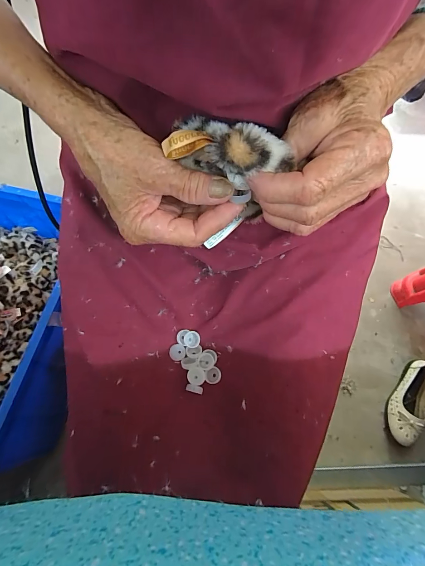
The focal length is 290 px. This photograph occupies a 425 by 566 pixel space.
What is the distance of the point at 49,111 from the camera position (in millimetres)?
192

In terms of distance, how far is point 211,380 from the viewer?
291 millimetres

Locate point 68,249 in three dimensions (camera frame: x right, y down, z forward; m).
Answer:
(-0.137, -0.032, 0.278)

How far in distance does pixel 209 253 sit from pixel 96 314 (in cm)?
12.2

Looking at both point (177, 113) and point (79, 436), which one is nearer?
point (177, 113)

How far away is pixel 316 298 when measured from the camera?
0.276 m

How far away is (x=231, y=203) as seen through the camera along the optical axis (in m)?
0.206

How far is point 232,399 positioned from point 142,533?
0.176 m

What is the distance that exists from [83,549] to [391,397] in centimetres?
92.1

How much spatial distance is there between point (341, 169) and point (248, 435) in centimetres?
23.0

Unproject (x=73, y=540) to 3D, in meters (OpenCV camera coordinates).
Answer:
(-0.051, 0.095, 0.107)

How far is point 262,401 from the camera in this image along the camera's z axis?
0.886ft

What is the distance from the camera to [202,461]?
0.262m

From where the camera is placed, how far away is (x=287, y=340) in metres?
0.275

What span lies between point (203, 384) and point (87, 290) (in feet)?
0.467

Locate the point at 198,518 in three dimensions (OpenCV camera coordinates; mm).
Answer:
(-6, 96, 119)

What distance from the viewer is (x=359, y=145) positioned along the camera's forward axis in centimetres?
16.4

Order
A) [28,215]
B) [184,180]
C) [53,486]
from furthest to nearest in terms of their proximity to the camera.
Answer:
[28,215]
[53,486]
[184,180]

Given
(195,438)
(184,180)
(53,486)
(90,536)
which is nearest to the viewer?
(90,536)

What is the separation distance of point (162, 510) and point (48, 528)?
43 millimetres

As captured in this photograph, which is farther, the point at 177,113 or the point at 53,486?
the point at 53,486

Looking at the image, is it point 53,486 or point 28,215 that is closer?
point 53,486

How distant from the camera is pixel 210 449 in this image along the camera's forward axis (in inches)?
10.50
